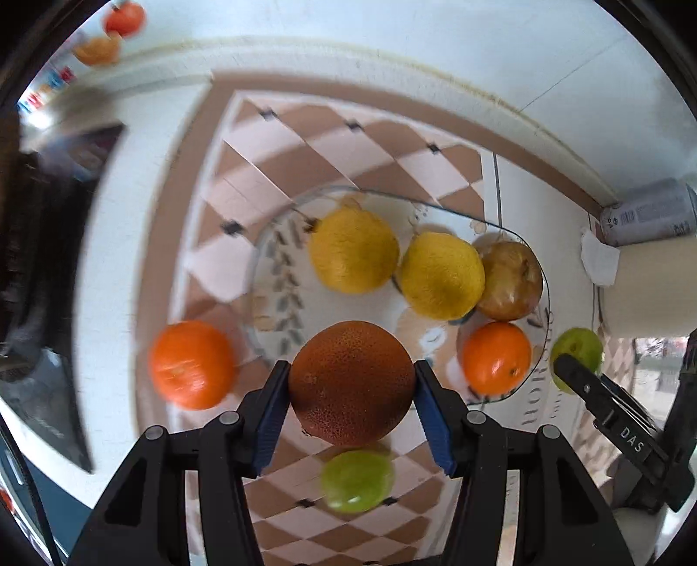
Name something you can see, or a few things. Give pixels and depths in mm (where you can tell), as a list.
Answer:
- green fruit (357,481): 161 mm
- checked mat (304,144): 207 mm
- small orange (497,358): 174 mm
- brownish fruit (512,281): 170 mm
- plate (544,304)

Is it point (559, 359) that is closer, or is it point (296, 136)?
point (559, 359)

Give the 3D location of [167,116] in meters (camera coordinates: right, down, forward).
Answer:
(-0.190, -0.186, 0.180)

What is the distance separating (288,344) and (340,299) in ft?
0.17

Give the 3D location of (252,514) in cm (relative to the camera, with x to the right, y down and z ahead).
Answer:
(-9.6, 21.4, 18.2)

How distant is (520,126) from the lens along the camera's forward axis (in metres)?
0.22

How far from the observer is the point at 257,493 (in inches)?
7.30

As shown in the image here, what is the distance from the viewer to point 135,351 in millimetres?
172

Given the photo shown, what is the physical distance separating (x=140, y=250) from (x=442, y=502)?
0.40 metres

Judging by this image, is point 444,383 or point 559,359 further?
point 444,383

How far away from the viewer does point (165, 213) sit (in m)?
0.18

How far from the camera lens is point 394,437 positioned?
0.21 metres

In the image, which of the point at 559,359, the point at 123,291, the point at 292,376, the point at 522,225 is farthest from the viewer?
the point at 522,225

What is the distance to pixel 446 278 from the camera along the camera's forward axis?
0.16 meters

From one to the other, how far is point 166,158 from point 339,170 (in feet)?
0.55

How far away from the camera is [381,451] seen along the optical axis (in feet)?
0.69

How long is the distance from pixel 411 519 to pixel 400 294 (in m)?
0.25

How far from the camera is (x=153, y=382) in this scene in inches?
6.84
